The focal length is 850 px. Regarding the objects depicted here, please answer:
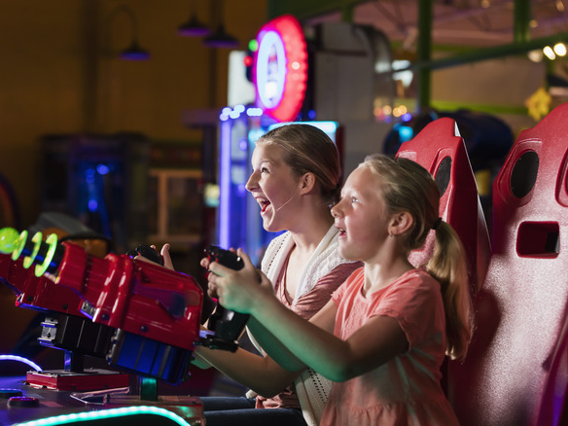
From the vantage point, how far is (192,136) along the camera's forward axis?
13.5m

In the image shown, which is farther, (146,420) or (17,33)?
(17,33)

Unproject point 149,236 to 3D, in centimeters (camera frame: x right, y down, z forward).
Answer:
(-196, 35, 1241)

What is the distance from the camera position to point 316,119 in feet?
18.2

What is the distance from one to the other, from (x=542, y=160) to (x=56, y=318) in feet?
3.18

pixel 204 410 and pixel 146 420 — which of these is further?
pixel 204 410

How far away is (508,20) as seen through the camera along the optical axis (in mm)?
12958

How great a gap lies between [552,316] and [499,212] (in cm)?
29

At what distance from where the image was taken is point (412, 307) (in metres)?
1.32

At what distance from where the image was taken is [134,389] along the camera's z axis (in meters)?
1.55

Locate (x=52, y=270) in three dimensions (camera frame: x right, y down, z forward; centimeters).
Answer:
(-33, 8, 120)

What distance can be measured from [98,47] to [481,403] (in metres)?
11.9

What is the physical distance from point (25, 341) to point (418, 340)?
2.23 metres

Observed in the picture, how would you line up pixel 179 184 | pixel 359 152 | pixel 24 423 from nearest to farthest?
pixel 24 423 → pixel 359 152 → pixel 179 184

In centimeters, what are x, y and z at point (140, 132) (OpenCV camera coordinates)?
(-212, -119, 1260)

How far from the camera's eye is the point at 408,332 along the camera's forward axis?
1.30 m

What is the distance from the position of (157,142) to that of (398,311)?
11.9m

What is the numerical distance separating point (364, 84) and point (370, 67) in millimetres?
120

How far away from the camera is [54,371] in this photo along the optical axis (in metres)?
1.56

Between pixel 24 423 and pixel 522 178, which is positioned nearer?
pixel 24 423

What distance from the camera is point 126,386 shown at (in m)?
1.55

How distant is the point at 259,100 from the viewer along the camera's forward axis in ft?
18.4

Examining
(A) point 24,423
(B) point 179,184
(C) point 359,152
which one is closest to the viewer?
(A) point 24,423
